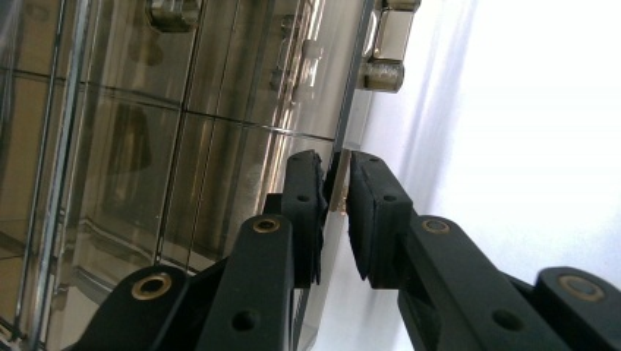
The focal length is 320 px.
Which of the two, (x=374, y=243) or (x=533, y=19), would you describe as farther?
(x=533, y=19)

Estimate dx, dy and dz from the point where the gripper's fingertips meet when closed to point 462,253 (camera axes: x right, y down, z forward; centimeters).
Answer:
(2.0, 1.3, -4.9)

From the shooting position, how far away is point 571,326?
2.01 inches

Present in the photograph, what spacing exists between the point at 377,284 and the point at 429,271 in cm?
2.3

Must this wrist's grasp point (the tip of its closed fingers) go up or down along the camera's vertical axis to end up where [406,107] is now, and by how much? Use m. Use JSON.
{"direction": "up", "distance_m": 0.034}

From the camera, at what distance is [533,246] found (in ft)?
0.423

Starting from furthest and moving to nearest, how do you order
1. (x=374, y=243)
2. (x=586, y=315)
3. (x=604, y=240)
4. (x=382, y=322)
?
1. (x=382, y=322)
2. (x=604, y=240)
3. (x=374, y=243)
4. (x=586, y=315)

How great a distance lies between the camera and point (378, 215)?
0.076 metres

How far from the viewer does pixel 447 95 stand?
5.53 inches

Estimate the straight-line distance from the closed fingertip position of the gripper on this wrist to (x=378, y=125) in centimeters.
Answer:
5.4

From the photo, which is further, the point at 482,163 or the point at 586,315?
the point at 482,163

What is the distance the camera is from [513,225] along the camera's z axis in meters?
0.131

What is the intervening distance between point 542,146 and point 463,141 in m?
0.029

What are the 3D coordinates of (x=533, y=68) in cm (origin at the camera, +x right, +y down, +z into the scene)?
(9.1, -4.4, 12.8)

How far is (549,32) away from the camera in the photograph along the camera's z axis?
0.412 ft

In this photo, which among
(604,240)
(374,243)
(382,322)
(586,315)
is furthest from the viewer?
(382,322)

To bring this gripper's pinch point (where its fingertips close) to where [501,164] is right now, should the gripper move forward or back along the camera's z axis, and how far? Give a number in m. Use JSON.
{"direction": "forward", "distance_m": 0.021}

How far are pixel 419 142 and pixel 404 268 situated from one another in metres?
0.083

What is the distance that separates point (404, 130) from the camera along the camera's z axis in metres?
0.148

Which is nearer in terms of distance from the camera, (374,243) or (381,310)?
(374,243)

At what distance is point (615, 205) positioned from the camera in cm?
11.9

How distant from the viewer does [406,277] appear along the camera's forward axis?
7.6 cm

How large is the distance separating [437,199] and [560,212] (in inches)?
1.81

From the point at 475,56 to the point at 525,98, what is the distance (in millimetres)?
27

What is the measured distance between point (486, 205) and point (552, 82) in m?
0.055

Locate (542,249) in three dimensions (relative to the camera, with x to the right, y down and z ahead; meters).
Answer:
(0.094, 0.030, 0.128)

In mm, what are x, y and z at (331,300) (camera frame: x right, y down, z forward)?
(11, 64, 163)
